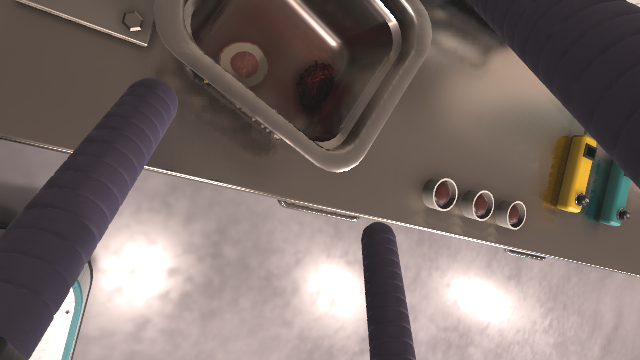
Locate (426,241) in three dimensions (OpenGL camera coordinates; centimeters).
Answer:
(49.6, -28.6, -165.9)

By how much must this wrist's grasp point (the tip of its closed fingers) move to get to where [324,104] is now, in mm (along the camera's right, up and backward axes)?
(-2, 52, -217)

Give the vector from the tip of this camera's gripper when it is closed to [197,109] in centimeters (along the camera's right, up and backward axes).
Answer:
(-11.6, 3.9, -17.8)

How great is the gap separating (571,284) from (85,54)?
2.728 m

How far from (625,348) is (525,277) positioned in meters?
1.418

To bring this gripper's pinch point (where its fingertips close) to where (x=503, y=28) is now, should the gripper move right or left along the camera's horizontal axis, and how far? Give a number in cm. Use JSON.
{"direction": "right", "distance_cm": 3.4}

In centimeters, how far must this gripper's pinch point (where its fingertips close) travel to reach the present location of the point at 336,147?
15.0

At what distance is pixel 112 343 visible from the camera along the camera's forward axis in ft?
3.665

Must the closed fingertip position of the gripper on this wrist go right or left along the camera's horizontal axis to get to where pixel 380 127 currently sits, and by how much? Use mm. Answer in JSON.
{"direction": "right", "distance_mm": 42}

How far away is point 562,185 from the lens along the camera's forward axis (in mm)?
558

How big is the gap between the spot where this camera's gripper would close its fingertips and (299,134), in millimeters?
118

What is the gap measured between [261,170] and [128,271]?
3.242 feet

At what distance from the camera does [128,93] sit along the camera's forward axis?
114 millimetres

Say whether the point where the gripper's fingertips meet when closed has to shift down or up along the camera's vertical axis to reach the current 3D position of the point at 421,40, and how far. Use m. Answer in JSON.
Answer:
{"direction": "up", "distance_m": 0.092}

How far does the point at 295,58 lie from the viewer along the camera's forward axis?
1.150 feet

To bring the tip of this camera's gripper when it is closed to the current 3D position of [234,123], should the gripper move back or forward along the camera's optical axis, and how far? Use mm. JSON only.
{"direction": "forward", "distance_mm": 194}

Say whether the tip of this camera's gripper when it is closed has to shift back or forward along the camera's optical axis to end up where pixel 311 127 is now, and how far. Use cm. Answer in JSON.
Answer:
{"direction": "forward", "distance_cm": 21.0}

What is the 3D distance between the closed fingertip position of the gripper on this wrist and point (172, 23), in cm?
13.9

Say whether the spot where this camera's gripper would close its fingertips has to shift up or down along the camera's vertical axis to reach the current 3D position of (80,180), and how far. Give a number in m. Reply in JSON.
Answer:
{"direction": "down", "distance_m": 0.023}

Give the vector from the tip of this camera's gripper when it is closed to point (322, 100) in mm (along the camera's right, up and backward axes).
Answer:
(-4, 55, -211)
